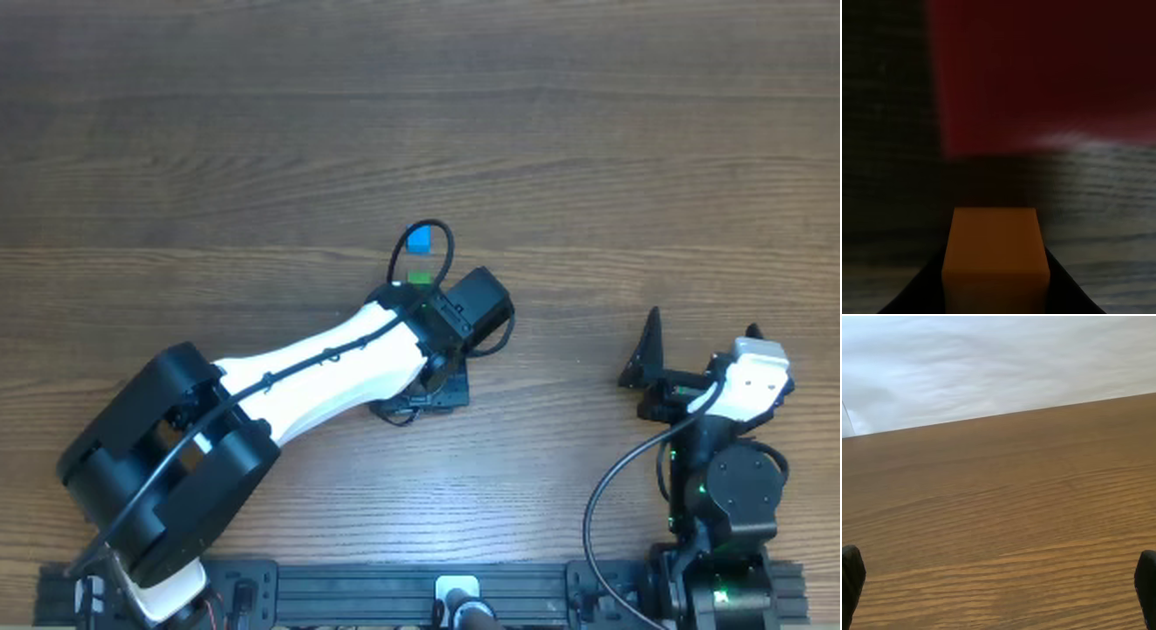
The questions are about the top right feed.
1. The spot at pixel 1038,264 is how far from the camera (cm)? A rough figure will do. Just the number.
7
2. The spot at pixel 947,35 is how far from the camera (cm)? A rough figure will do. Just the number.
7
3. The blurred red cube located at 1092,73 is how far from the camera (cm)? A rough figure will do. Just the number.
7
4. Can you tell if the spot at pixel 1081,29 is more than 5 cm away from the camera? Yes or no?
yes
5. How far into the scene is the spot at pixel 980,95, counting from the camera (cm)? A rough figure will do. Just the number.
7
